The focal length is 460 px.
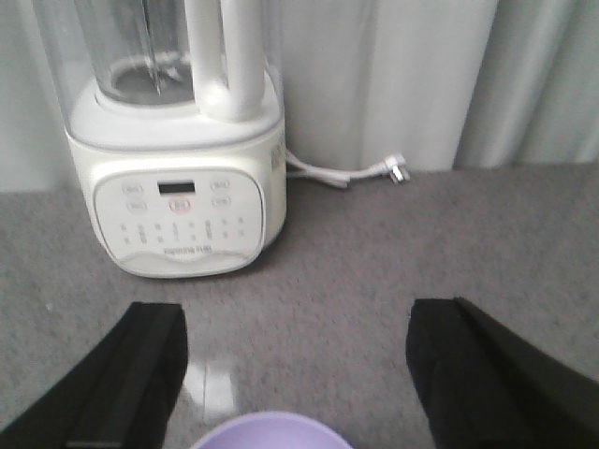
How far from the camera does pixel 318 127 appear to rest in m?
0.602

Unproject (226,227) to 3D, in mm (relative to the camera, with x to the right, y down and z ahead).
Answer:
(-67, 17, 434)

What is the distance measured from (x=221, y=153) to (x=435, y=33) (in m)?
0.316

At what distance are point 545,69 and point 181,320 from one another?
24.90 inches

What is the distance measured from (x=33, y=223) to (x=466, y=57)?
55.6cm

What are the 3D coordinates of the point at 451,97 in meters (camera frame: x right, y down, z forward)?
(0.195, -0.143, 0.591)

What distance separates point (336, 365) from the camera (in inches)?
16.30

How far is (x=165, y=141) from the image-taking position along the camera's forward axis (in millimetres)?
386

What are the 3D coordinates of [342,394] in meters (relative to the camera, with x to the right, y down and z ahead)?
(0.037, 0.156, 0.393)

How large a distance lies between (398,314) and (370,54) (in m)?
0.311

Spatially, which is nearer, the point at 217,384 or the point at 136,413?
the point at 136,413

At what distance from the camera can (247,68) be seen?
0.378 meters

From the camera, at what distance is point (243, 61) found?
373 mm

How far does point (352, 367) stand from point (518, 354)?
1.145ft

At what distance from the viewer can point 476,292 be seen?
0.483 m

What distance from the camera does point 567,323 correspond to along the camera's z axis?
0.454 m

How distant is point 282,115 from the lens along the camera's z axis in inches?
17.35

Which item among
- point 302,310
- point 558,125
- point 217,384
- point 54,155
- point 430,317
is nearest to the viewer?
point 430,317

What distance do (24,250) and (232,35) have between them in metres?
0.353

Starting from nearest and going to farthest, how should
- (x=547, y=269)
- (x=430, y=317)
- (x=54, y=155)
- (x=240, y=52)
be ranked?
(x=430, y=317)
(x=240, y=52)
(x=547, y=269)
(x=54, y=155)

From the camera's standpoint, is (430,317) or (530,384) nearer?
(530,384)

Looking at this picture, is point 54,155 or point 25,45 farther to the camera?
point 54,155

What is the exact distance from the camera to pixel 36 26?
508mm
